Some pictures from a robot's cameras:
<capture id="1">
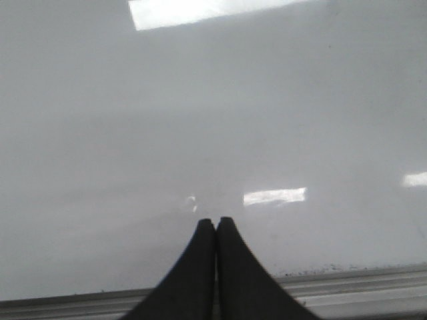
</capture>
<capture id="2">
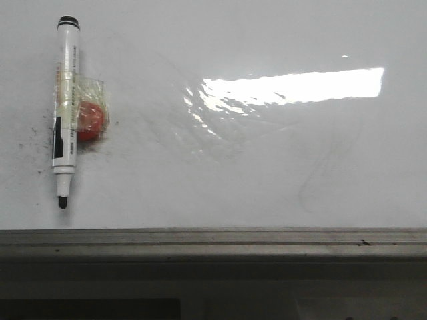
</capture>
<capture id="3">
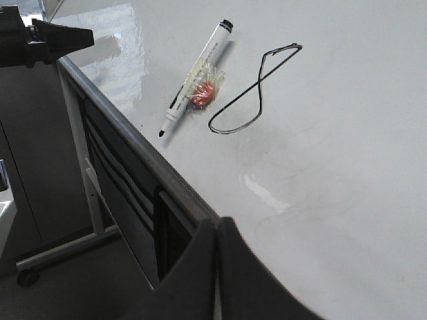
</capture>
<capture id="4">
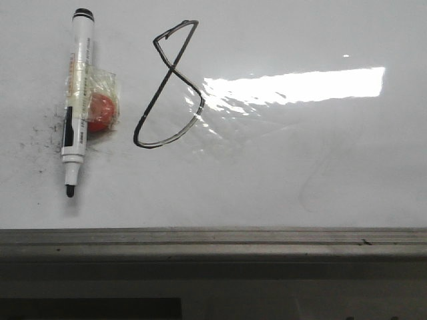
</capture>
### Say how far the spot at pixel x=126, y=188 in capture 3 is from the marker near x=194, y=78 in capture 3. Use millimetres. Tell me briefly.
Looks like 347 mm.

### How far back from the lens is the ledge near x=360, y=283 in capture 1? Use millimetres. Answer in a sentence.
Its depth is about 152 mm.

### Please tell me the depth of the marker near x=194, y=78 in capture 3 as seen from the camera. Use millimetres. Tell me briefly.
Looks like 338 mm.

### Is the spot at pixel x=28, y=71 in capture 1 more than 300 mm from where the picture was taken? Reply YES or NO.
NO

